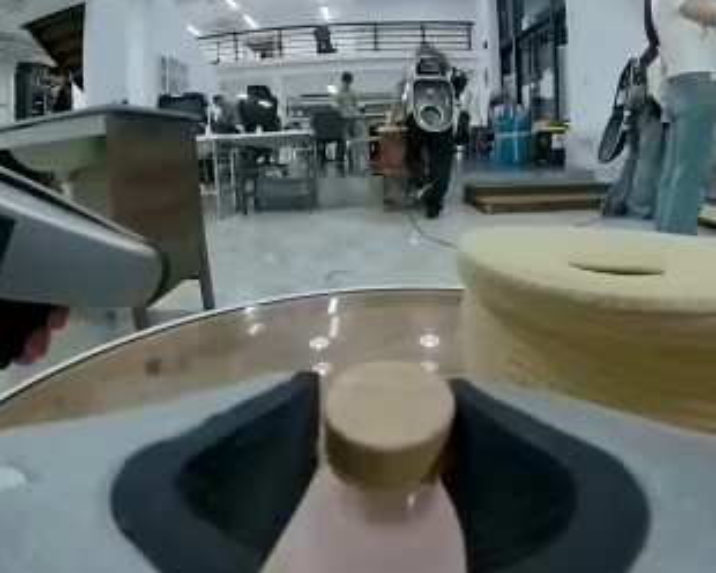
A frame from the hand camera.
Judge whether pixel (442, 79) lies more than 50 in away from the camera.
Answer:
yes
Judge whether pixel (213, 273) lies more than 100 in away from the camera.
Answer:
no
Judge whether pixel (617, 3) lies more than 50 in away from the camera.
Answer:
yes
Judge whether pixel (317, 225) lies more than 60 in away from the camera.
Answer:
yes
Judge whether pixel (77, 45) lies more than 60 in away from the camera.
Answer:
yes
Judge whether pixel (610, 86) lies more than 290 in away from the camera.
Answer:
no
